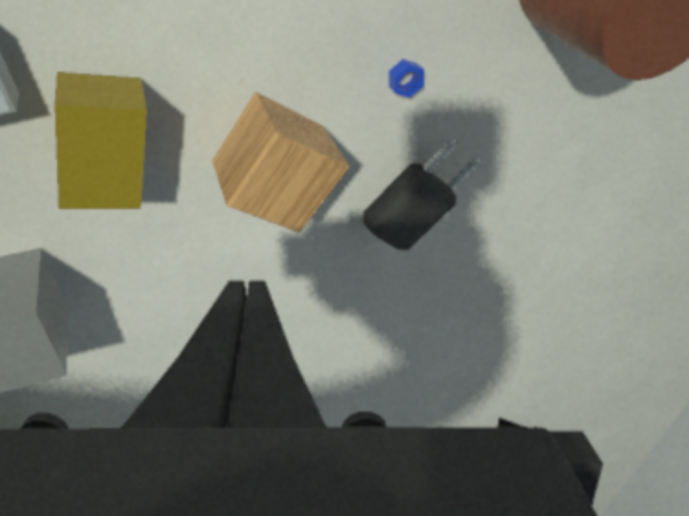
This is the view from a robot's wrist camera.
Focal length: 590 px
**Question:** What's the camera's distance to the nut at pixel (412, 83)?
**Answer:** ~24.4 centimetres

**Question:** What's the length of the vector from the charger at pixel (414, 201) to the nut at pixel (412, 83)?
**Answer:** ~5.2 centimetres

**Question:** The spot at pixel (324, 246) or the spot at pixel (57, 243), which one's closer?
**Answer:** the spot at pixel (57, 243)

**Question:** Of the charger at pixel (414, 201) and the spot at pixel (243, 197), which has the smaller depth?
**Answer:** the spot at pixel (243, 197)

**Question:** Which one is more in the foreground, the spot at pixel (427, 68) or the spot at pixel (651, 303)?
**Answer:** the spot at pixel (427, 68)

